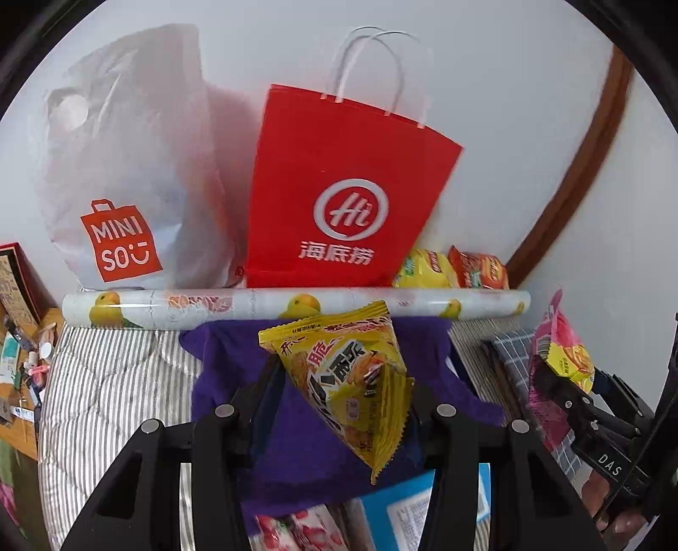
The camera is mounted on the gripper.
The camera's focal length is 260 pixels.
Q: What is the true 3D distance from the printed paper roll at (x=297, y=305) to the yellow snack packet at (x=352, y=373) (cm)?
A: 22.5
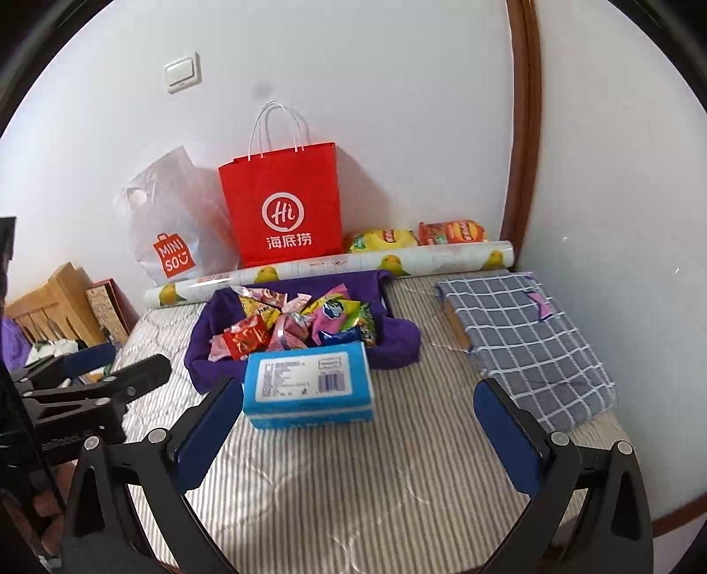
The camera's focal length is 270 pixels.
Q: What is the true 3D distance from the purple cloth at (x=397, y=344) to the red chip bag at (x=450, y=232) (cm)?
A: 37.7
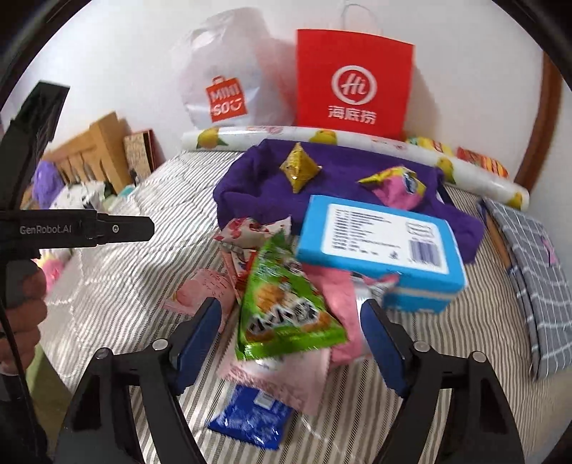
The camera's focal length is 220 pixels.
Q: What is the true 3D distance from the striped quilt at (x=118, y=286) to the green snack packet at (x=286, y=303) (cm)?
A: 22.4
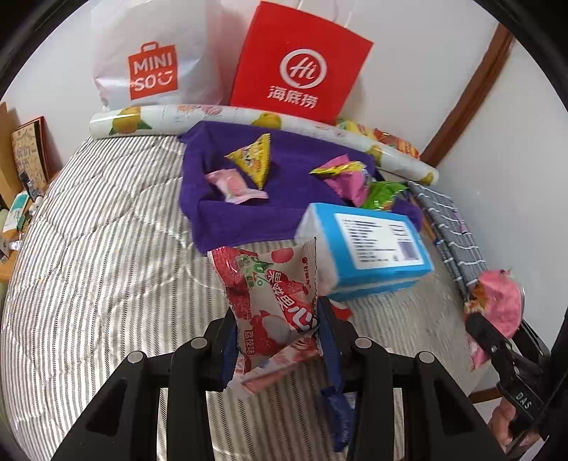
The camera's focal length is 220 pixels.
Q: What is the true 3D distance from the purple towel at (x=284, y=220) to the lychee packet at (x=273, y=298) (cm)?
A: 13.7
